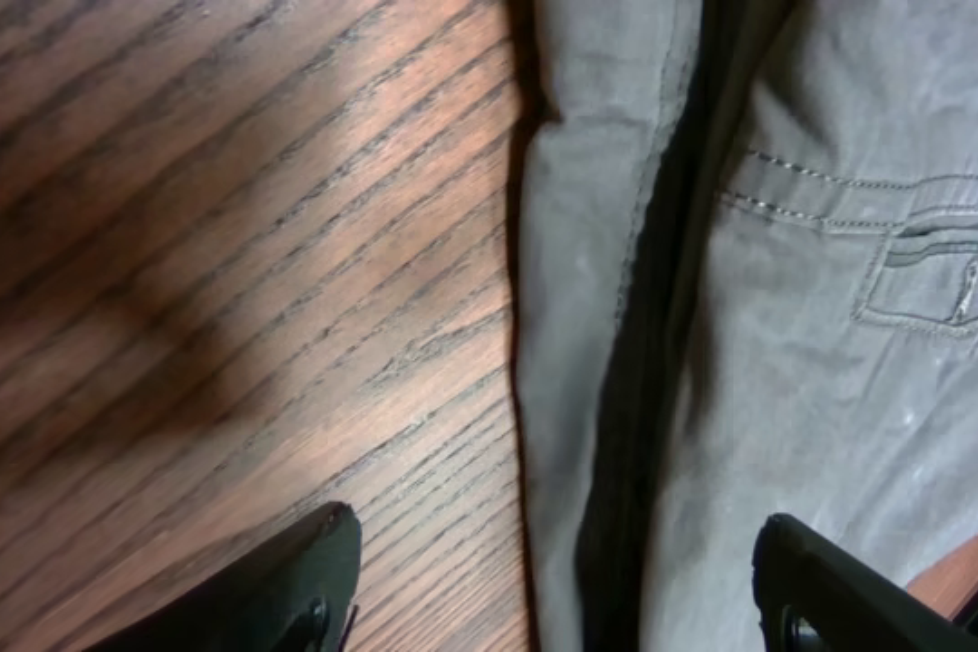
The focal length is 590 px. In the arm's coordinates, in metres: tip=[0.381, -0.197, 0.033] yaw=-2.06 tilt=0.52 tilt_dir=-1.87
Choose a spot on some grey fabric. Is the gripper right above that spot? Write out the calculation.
Grey fabric: at (823, 317)
Spot straight below the gripper: (463, 421)
Offset right in the picture ≈ 0.069 m
Offset up in the picture ≈ 0.024 m
Picture right, in the arm's axes = (cos(yaw), sin(yaw)) = (cos(-2.06), sin(-2.06)) = (-0.470, -0.883)
Picture up, in the arm's axes = (-sin(yaw), cos(yaw)) = (0.883, -0.470)
Move = offset right * picture right + offset up * picture up = 0.069 * (-0.470, -0.883) + 0.024 * (0.883, -0.470) = (-0.011, -0.072) m
Goal = tip + move = (0.381, -0.197) + (-0.011, -0.072) = (0.370, -0.269) m
Length of the move = sqrt((-0.011)^2 + (-0.072)^2) = 0.073 m
Lined up (within 0.02 m)? 0.073 >= 0.02, so no
